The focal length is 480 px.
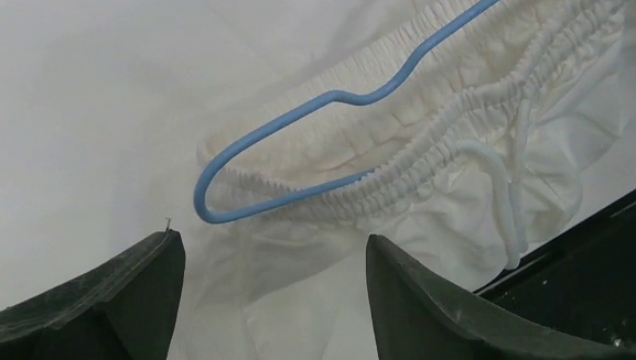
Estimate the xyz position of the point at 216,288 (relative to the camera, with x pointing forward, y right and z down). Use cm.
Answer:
(27.9, -6.0, 6.5)

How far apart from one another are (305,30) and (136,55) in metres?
0.11

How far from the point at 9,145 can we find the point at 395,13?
25.2 centimetres

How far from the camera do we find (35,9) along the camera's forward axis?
25.9 cm

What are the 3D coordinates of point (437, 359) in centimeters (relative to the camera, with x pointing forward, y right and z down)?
(7.7, 1.9, 2.9)

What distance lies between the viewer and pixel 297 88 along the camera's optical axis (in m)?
0.30

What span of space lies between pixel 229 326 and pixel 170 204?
81 millimetres

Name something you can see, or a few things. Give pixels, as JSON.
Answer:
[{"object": "thin blue wire hanger", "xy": [334, 97]}]

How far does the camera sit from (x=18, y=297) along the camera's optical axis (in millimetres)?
245

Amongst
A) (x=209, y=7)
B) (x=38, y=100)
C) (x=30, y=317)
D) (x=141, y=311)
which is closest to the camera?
(x=30, y=317)

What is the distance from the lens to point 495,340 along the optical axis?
2.69 inches

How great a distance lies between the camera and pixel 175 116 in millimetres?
279

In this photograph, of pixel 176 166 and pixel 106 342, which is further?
pixel 176 166

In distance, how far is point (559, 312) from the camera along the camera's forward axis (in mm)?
351

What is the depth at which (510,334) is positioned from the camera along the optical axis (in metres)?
0.07

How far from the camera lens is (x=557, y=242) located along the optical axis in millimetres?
359

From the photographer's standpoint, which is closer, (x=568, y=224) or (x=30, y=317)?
(x=30, y=317)

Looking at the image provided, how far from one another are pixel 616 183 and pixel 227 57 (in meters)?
0.31
